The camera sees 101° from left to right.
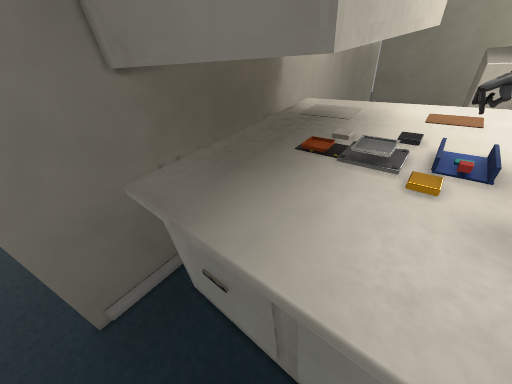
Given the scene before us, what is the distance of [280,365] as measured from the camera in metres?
1.084

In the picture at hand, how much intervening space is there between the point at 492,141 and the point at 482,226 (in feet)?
2.323

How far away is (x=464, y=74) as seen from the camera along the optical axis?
12.090 feet

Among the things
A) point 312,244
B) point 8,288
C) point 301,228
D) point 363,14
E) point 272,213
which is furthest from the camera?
point 8,288

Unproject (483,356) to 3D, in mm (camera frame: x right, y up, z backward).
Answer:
(411, -297, -385)

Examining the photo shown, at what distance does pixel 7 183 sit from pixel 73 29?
0.673 metres

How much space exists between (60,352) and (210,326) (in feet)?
2.939

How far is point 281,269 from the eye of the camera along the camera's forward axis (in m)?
0.573

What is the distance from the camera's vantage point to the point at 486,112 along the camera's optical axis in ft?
4.344

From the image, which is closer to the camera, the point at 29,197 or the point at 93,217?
the point at 29,197

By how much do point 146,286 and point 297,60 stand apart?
233.3 centimetres

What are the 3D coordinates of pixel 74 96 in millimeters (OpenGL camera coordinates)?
(-787, 414, -924)

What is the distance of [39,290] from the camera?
1.637 m

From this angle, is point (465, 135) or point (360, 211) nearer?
point (360, 211)

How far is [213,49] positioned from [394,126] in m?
1.213

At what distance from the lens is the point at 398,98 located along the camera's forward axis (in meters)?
4.442

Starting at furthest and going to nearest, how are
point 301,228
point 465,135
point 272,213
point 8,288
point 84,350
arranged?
point 8,288 > point 84,350 > point 465,135 > point 272,213 > point 301,228

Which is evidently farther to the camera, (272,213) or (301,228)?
(272,213)

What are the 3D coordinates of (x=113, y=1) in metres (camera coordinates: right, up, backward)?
(-0.474, 0.634, -0.709)

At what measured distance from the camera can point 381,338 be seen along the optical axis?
423 millimetres

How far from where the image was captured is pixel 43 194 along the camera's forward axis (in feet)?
3.097

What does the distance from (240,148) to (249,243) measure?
2.428ft

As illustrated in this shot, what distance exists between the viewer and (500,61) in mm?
1550
